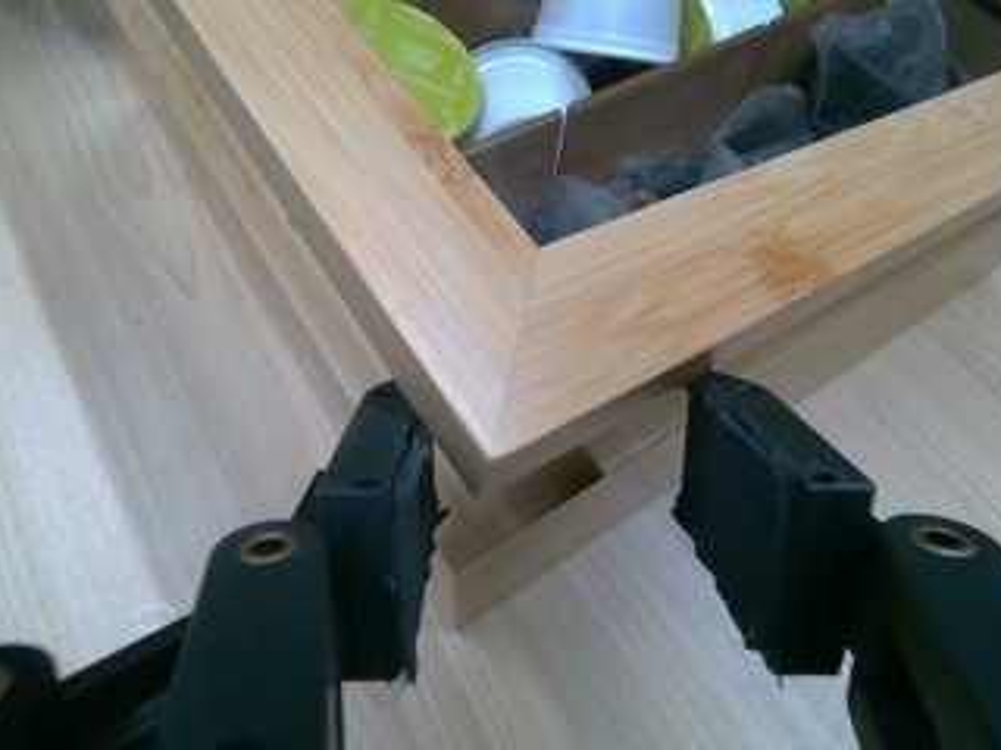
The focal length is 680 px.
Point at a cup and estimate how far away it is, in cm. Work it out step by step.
Position in the image: (580, 32)
Edge pixels: (533, 31), (677, 31)
Span in pixels = 677 − 533 = 144 px
Actual span ≈ 4.3 cm
Depth = focal length × actual span / span in pixels = 680 × 4.3 / 144 = 20.3 cm
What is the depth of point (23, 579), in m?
0.18
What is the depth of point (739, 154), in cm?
20.6
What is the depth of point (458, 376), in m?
0.08
